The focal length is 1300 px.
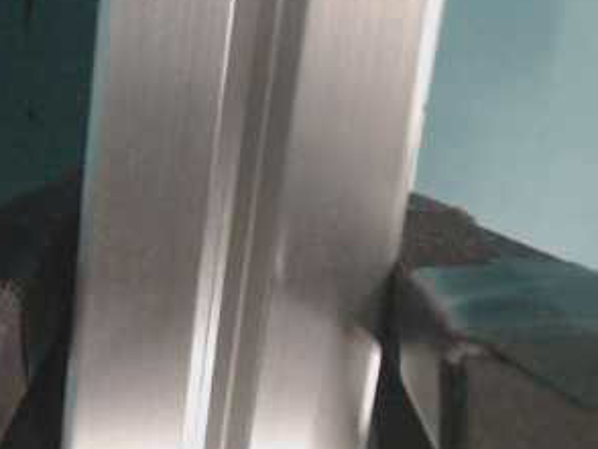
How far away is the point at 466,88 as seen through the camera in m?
0.16

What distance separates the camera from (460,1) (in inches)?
6.19

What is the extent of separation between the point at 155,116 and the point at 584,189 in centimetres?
7.6

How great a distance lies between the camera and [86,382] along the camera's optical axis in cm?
11.7

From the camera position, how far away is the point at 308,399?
120 millimetres

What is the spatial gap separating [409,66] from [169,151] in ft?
0.07

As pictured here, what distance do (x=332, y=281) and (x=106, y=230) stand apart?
0.068 feet

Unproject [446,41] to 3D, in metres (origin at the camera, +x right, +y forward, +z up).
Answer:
(0.018, 0.159, 0.022)

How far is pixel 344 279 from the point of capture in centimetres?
11.7

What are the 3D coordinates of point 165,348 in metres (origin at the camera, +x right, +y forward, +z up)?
(-0.012, 0.117, -0.011)

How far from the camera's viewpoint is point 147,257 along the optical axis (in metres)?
0.11

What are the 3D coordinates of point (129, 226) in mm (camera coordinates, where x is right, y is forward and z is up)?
(-15, 113, 0)

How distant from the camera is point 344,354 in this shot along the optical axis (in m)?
0.12

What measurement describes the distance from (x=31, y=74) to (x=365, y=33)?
59mm

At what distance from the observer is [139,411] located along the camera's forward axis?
0.390ft

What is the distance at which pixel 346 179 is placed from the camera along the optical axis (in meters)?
0.11
